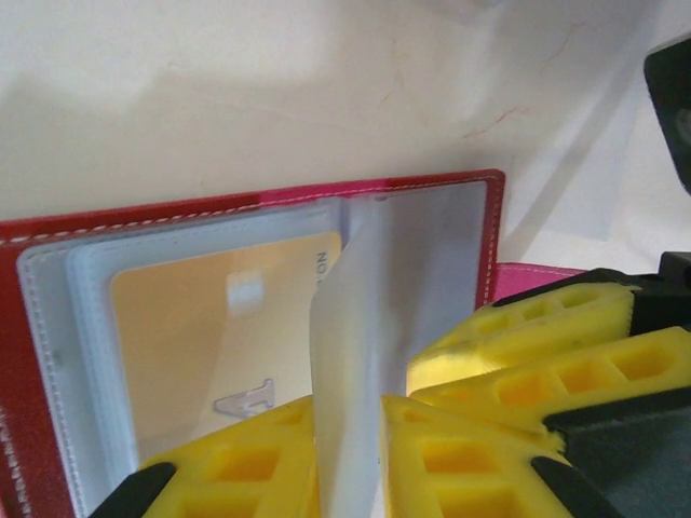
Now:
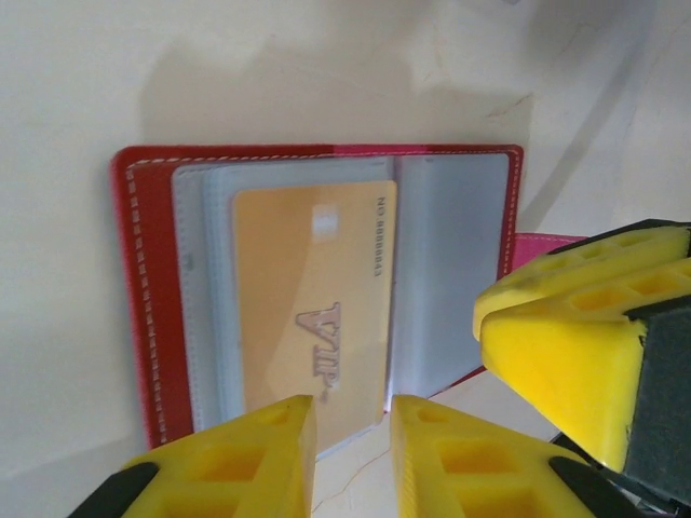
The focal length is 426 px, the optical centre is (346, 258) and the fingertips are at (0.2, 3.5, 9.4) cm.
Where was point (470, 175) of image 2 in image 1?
[439, 209]
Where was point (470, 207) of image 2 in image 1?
[440, 245]
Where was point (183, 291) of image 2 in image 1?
[49, 398]
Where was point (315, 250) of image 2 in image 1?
[235, 326]
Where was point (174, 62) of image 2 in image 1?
[21, 107]
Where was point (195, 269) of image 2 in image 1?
[65, 369]
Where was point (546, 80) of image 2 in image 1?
[535, 89]
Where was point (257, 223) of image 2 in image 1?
[148, 307]
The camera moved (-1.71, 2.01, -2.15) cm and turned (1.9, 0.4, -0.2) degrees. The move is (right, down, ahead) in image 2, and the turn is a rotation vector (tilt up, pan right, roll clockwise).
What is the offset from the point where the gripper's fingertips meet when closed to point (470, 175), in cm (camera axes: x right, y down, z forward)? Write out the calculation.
Match in image 1: (439, 209)
Lens distortion: small
With the camera's turn undone = (439, 209) rotated by (-1.9, -0.4, 0.2) degrees = (436, 224)
Disparity in y = 224 − 175 = 49 px
Pixels from centre = 224 − 258 = -34 px
Depth = (focal length × move down − pixels from centre × move ahead) / disparity = (426 × 2.01 − (-34) × (-2.15)) / 49 = (856.26 − 73.1) / 49 = 783.16 / 49 = 16.0 cm
Right of the camera = (x − centre x) × depth / focal length = (470 − 346) × 16.0 / 426 = 4.7 cm
Down from the camera = (y − centre y) × depth / focal length = (175 − 258) × 16.0 / 426 = -3.1 cm
Offset = (right, down, depth) − fingertips = (4.7, -3.1, 16.0) − (0.2, 3.5, 9.4) = (4.5, -6.6, 6.6) cm
Would closing now pinch that exact spot? no
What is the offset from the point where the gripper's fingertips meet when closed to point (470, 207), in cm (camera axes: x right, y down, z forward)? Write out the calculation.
Match in image 1: (440, 245)
Lens distortion: small
With the camera's turn undone = (440, 245) rotated by (-1.9, -0.4, 0.2) degrees = (437, 259)
Disparity in y = 259 − 207 = 52 px
Pixels from centre = 259 − 258 = 1 px
Depth = (focal length × move down − pixels from centre × move ahead) / disparity = (426 × 2.01 − 1 × (-2.15)) / 52 = (856.26 − (-2.15)) / 52 = 858.41 / 52 = 16.5 cm
Right of the camera = (x − centre x) × depth / focal length = (470 − 346) × 16.5 / 426 = 4.8 cm
Down from the camera = (y − centre y) × depth / focal length = (207 − 258) × 16.5 / 426 = -2.0 cm
Offset = (right, down, depth) − fingertips = (4.8, -2.0, 16.5) − (0.2, 3.5, 9.4) = (4.6, -5.5, 7.1) cm
Would closing now pinch that exact spot? no
